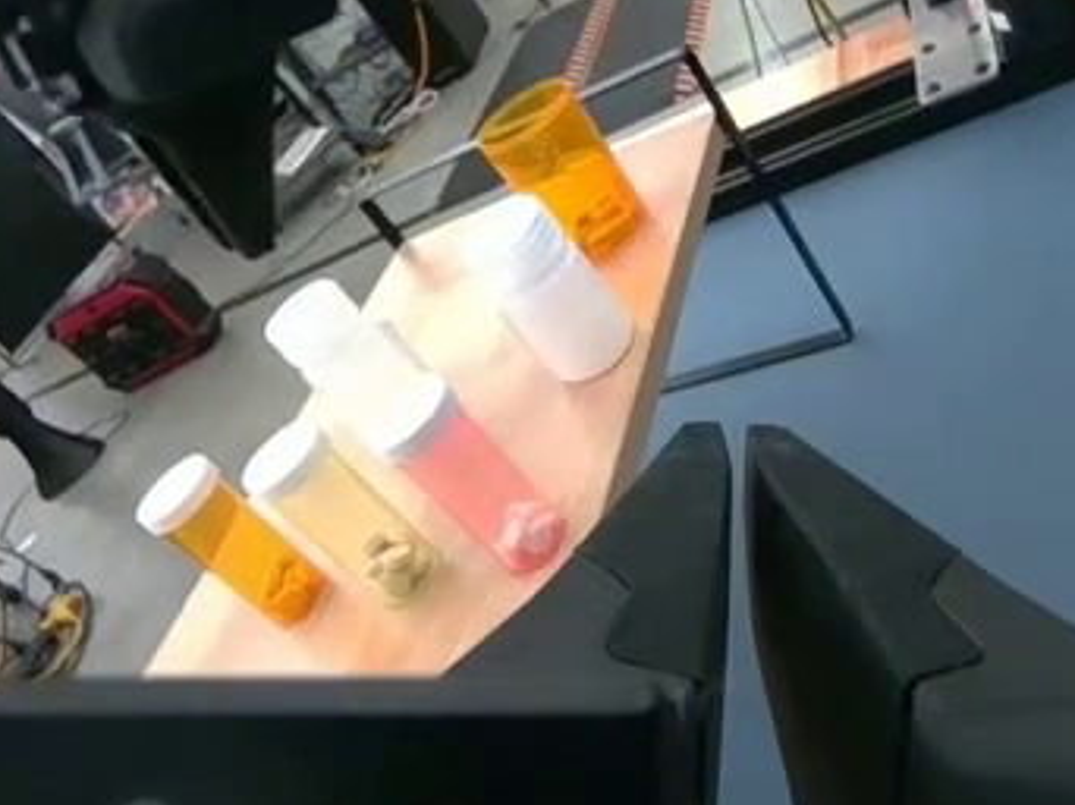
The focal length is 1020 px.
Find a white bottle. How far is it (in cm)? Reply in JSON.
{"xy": [561, 309], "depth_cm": 33.8}
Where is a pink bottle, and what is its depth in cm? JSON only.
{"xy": [422, 432], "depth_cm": 26.5}
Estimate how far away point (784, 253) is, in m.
0.610
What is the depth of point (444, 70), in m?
4.132
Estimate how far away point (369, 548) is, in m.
0.311
